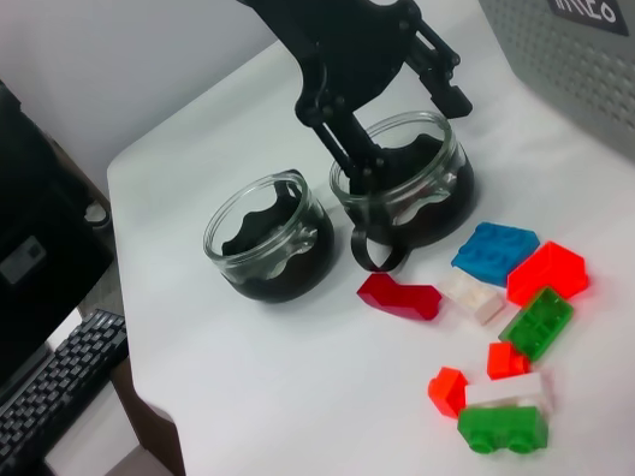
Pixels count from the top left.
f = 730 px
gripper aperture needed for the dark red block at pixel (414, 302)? 1.6 cm
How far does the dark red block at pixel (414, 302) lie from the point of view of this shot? 37.9 cm
